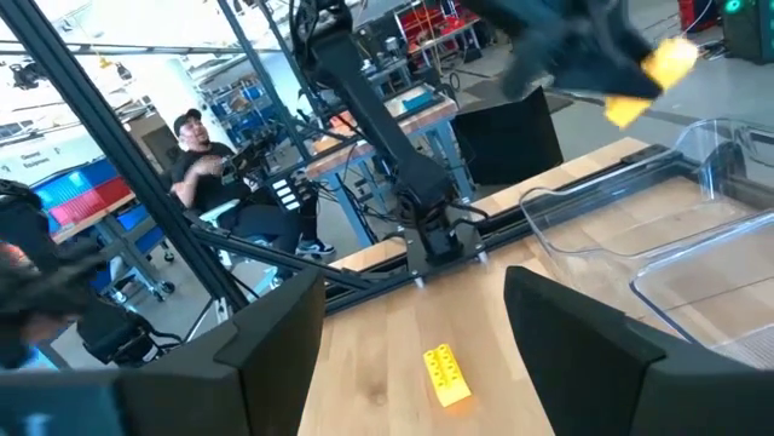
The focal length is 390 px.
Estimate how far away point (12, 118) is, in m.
3.640
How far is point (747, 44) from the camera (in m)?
2.653
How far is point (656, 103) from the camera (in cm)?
270.6
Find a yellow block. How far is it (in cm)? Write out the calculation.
Location: (450, 385)
Opposite edges: (433, 350), (457, 401)
Apparent span = sqrt((457 - 433)^2 + (401 - 350)^2) = 56 px
Physical span: about 6.2 cm
Depth = focal length * physical span / apparent span = 390 * 6.2 / 56 = 43.2 cm
